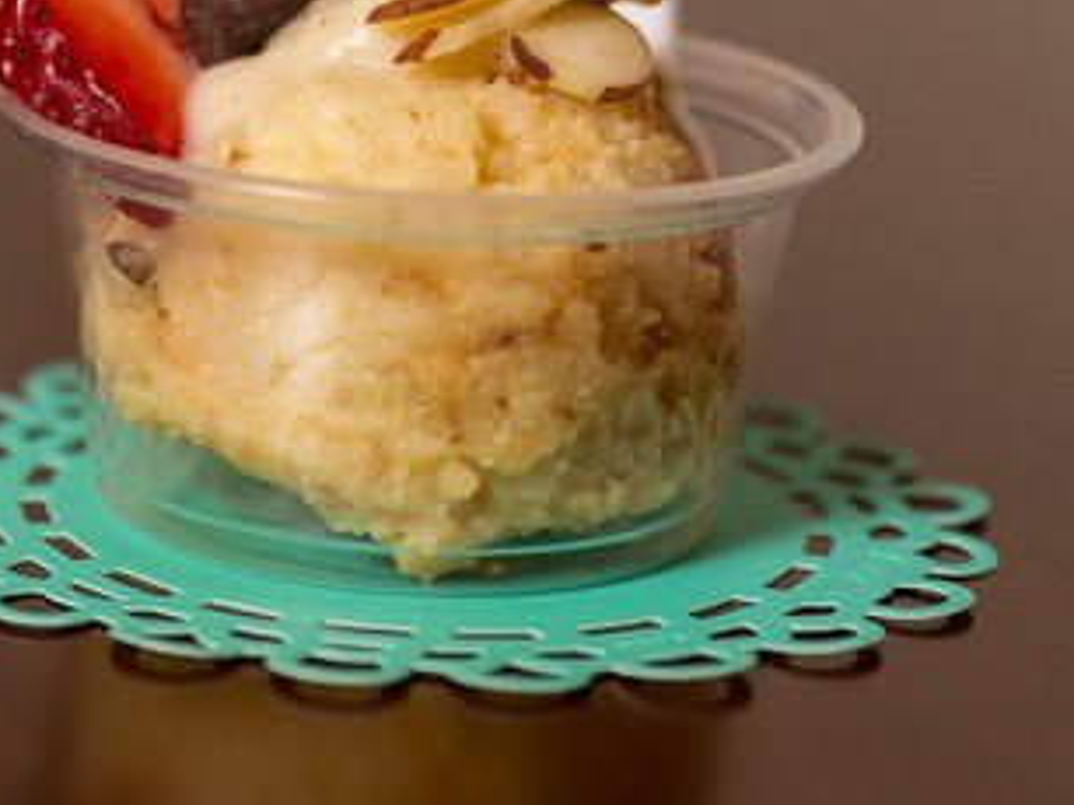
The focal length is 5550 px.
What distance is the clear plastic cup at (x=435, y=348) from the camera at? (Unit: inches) 16.6 in from the camera.
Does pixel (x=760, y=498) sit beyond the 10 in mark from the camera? Yep.
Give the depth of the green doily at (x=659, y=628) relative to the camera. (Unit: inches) The green doily at (x=659, y=628) sits about 16.6 in away.
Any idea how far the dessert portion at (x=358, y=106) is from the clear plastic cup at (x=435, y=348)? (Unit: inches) roughly 0.8 in
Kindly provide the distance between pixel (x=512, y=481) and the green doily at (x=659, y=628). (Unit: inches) It's about 0.6 in.
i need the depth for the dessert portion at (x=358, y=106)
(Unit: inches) 16.9 in.
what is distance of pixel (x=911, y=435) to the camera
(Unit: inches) Close to 18.6 in.
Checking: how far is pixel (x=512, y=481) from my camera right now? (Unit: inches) Somewhere near 16.7 in.
